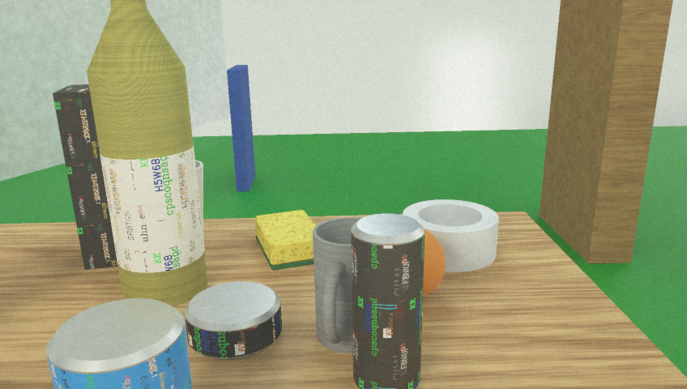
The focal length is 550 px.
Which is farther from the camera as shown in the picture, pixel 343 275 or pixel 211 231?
pixel 211 231

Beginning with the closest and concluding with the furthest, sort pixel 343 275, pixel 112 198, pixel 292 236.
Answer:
1. pixel 343 275
2. pixel 112 198
3. pixel 292 236

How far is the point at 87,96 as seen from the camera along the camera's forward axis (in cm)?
58.4

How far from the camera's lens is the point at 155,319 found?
0.32 m

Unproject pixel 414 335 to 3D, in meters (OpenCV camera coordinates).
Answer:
(0.052, 0.104, 0.404)

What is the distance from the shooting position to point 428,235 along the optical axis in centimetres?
54.7

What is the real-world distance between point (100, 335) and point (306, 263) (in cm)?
34.6

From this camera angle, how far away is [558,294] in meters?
0.57

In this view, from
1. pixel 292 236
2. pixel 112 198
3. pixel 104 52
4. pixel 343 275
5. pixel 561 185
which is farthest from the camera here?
pixel 561 185

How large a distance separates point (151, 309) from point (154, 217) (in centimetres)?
20.6

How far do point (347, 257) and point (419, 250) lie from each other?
0.262 ft

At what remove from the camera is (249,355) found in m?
0.47

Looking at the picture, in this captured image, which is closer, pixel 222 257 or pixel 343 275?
pixel 343 275

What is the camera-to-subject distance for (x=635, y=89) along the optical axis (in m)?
2.16

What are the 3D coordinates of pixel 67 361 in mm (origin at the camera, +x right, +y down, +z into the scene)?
(-144, 88, 287)

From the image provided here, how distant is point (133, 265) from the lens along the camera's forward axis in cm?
54.1

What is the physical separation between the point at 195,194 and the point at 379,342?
0.26 m

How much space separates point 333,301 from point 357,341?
0.04 meters

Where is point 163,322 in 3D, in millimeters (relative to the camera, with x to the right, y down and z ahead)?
(-105, 75, 319)

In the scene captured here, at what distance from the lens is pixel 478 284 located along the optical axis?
0.59 meters

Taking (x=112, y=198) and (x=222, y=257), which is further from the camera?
(x=222, y=257)

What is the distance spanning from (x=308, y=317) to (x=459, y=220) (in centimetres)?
25.8

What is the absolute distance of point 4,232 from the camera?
29.80 inches
